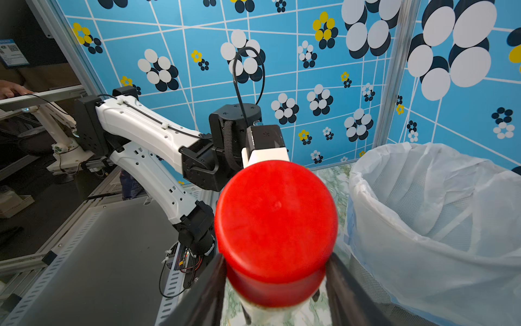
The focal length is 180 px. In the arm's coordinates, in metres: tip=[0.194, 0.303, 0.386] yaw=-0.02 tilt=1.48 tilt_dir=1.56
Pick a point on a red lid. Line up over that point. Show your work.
Red lid: at (275, 220)
Where the gripper would land: (271, 263)
Offset right in the image ≈ 0.003 m
Offset up in the image ≈ 0.003 m
Image right, in the arm's axes = (cos(yaw), sin(yaw)) = (cos(-0.02), sin(-0.02)) = (1.000, -0.020)
Image up, in the arm's axes = (-sin(yaw), cos(yaw)) = (0.020, 1.000)
Move = offset right × image right + offset up × image up = 0.003 × (1.000, -0.020) + 0.003 × (0.020, 1.000) = (0.003, 0.003) m
New position = tip + move = (0.194, 0.303) + (0.003, 0.003) = (0.197, 0.306) m
Distance to move = √(0.003² + 0.003²) = 0.004 m
Lined up already (within 0.02 m)? 0.004 < 0.02, so yes
